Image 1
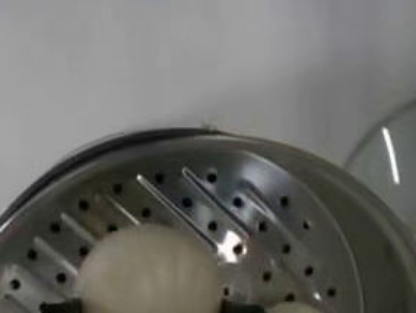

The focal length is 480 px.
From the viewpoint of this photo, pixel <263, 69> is 0.48 m away.
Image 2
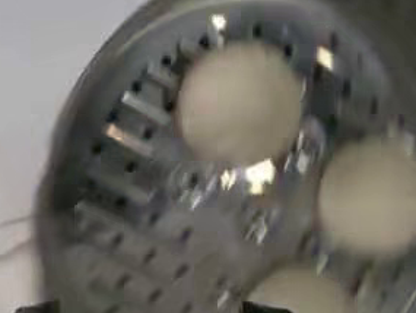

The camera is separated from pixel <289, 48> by 0.34 m.
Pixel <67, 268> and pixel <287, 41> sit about 0.20 m from each other.
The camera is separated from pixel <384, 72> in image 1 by 0.52 m.
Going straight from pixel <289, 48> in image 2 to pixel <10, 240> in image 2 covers 0.29 m.
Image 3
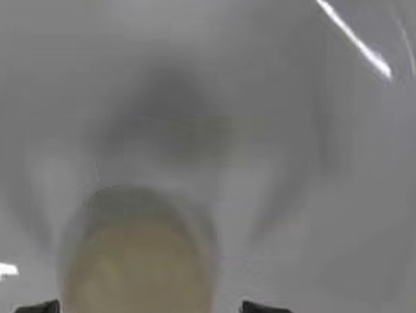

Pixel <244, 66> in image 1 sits 0.48 m from the camera.
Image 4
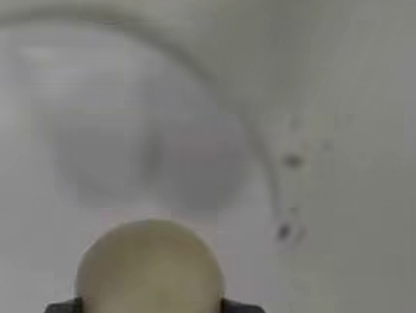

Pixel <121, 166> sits 0.33 m from the camera.
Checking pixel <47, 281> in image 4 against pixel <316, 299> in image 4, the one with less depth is pixel <47, 281> in image 4.
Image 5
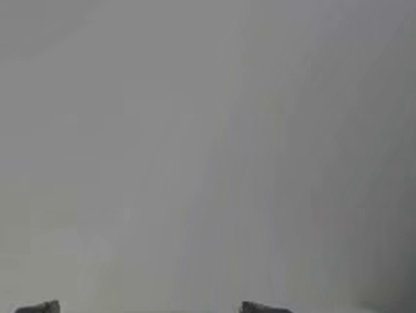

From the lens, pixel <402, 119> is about 0.71 m away.
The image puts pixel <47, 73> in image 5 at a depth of 0.62 m.
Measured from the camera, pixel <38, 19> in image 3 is 0.24 m away.
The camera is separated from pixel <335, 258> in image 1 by 0.35 m.
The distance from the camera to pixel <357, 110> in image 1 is 0.51 m.
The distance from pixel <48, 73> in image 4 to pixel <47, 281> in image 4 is 0.14 m.
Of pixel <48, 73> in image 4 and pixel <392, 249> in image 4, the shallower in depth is pixel <48, 73> in image 4.
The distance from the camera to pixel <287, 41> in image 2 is 0.33 m.
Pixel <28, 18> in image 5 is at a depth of 0.62 m.
